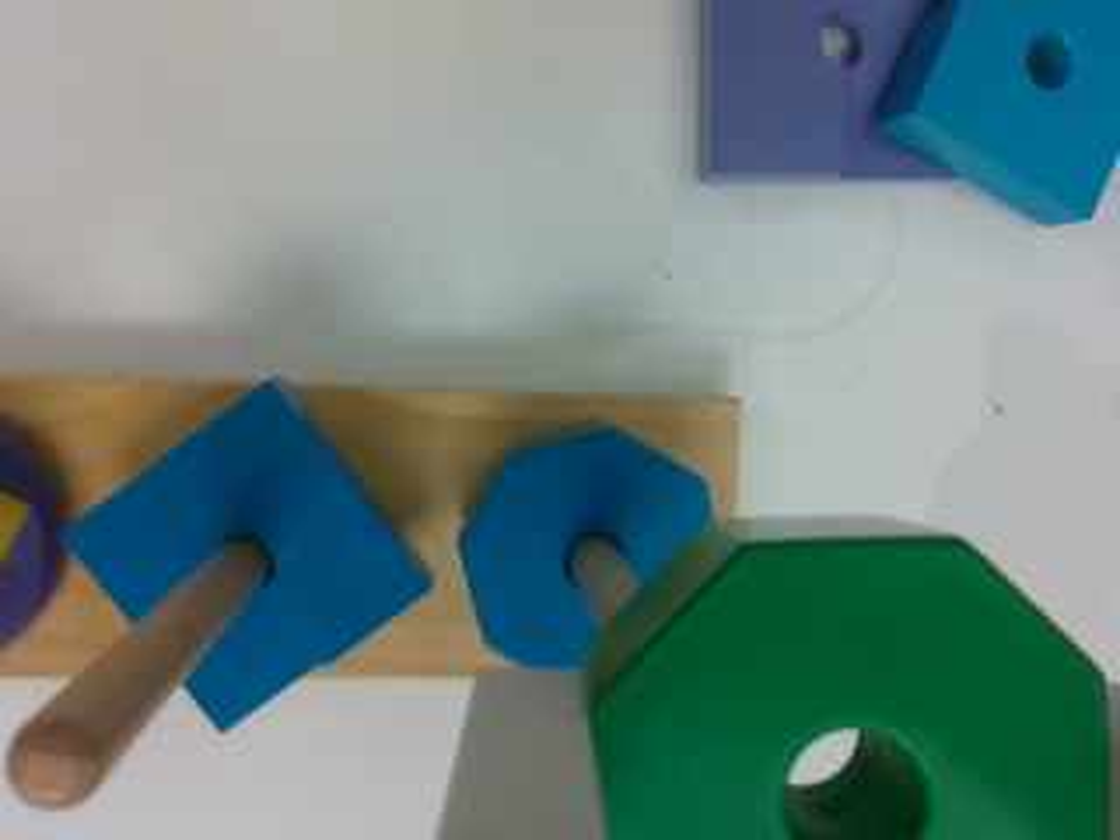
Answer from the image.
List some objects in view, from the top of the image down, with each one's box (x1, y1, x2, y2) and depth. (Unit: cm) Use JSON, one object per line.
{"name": "light blue block", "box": [882, 0, 1120, 224], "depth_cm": 30.9}
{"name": "purple square block", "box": [700, 0, 952, 182], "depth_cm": 31.3}
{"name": "blue square block", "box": [63, 378, 430, 732], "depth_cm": 27.4}
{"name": "wooden peg board", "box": [0, 382, 742, 676], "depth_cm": 31.5}
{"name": "blue octagonal block", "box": [458, 424, 714, 668], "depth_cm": 28.9}

